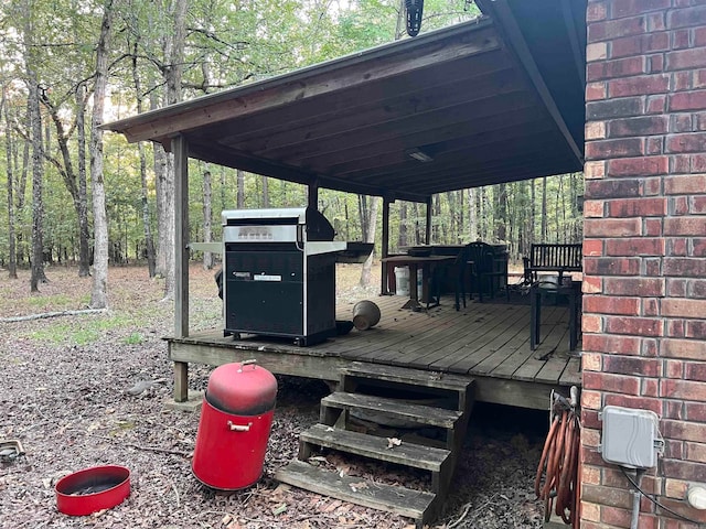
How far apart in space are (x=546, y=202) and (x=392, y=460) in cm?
2164

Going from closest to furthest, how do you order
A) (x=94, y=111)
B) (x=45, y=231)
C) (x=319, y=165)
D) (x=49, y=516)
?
(x=49, y=516)
(x=319, y=165)
(x=94, y=111)
(x=45, y=231)

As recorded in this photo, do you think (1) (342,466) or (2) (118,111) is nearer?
(1) (342,466)

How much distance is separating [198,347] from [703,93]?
3.86 meters

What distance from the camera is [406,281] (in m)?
7.80

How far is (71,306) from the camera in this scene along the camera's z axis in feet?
30.1

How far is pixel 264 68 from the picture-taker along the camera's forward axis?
10641 mm

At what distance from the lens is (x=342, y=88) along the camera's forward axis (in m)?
3.27

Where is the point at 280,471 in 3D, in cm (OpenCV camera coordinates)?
(-42, 121, 289)

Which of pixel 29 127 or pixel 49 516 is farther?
pixel 29 127

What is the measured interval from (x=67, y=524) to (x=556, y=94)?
439 centimetres

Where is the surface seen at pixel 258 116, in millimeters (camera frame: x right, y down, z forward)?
(-762, -1199, 3992)

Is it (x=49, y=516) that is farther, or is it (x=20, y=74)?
(x=20, y=74)

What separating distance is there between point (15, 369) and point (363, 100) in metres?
4.58

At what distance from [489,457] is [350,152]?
345cm

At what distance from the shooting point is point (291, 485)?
2.83 m

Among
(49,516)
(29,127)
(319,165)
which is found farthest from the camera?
(29,127)

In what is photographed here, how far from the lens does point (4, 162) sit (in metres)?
20.0

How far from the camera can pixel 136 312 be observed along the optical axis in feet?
29.3

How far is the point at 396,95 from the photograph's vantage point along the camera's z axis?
3.61m

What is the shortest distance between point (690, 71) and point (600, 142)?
328 millimetres

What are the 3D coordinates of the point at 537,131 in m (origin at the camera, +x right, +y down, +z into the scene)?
(1.87, -1.34, 4.99)

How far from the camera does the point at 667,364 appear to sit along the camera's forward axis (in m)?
1.63
